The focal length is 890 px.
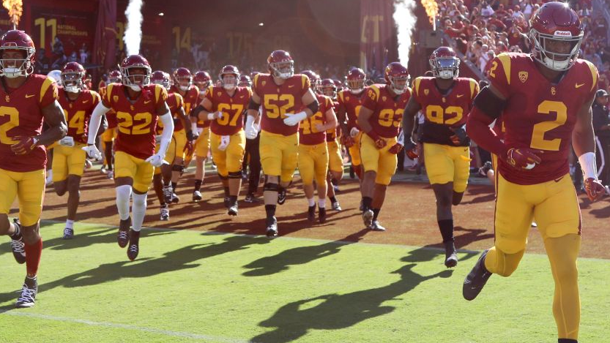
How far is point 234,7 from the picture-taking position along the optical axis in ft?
110

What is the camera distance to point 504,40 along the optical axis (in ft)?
81.2

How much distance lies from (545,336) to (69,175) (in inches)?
252

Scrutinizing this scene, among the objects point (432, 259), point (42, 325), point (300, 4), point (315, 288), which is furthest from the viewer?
point (300, 4)

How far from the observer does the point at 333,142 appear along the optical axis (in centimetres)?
1383

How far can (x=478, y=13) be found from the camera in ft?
89.3

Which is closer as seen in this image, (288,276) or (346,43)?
(288,276)

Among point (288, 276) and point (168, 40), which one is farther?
point (168, 40)

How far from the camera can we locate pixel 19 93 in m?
6.78

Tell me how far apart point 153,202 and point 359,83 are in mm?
3663

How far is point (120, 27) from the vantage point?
3134cm

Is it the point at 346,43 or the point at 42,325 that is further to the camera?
the point at 346,43

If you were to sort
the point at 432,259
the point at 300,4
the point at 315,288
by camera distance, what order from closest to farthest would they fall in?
the point at 315,288
the point at 432,259
the point at 300,4

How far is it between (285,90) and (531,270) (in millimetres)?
3715

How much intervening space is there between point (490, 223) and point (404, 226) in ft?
3.94

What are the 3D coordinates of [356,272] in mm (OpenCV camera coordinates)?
(470, 916, 8160)

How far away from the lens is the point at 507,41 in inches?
992

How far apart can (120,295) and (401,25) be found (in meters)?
22.9

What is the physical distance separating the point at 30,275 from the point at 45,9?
24.5 meters

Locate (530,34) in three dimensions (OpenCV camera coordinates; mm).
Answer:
(1311, -801, 5209)

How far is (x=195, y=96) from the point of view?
14.7 m

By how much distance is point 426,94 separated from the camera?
8.86 m

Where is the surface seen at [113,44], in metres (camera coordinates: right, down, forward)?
(-6.17, -4.09, 28.39)
